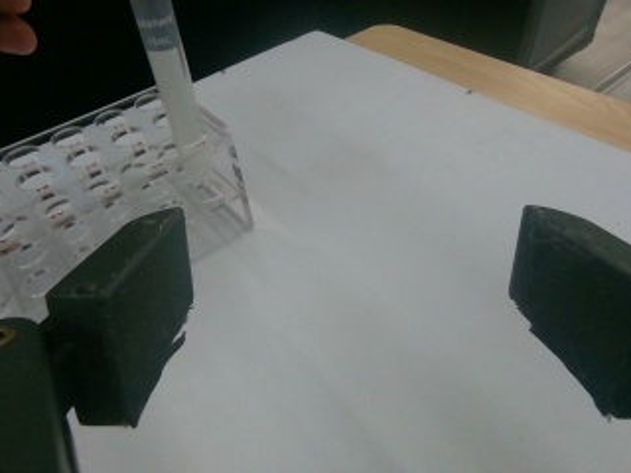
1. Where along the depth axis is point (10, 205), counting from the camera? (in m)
The camera is 0.195 meters from point (10, 205).
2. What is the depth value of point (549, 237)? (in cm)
I'd say 8.6 centimeters.
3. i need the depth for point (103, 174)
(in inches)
It's 8.1 inches away.
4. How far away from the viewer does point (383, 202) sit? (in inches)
Estimated at 10.9 inches.
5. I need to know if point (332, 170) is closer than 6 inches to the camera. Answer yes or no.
no
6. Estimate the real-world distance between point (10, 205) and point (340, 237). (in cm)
Best guess: 16.7 centimeters.
